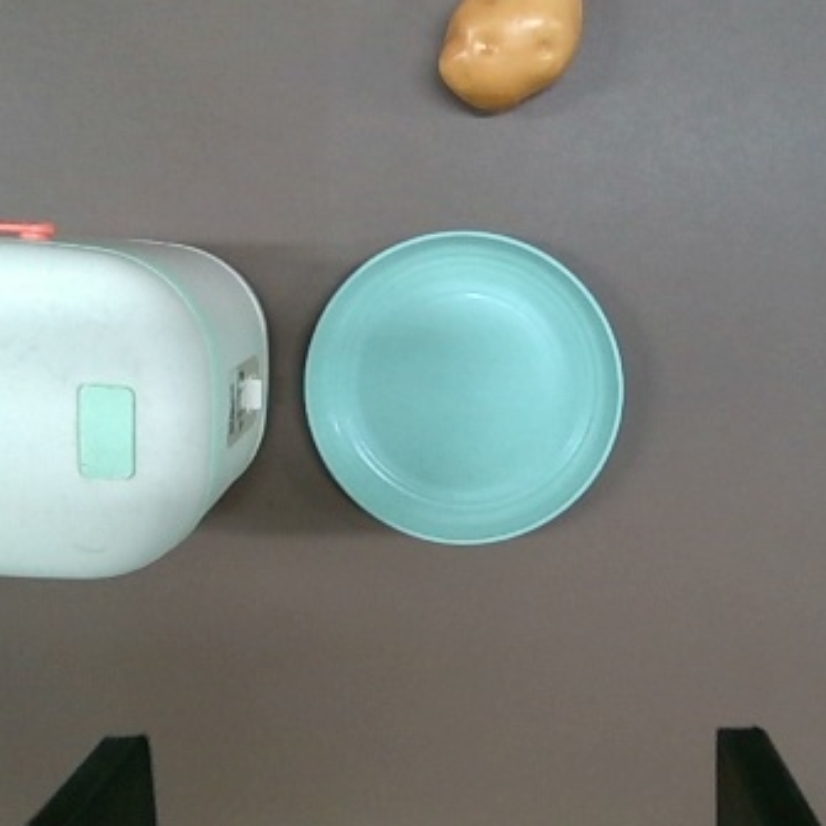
Q: Report the distance the rice cooker at (28,408) lies ahead of the fingertips along the gripper's heading.
A: 27.9 cm in the pointing direction.
Q: L/R offset to the rice cooker at (28,408) from the tips?
A: Maybe 20.9 cm to the left.
Q: how much up/down does the arm need to go, in the end effector's frame, to face the rice cooker at (28,408) straight on
A: Looks like 1.1 cm up.
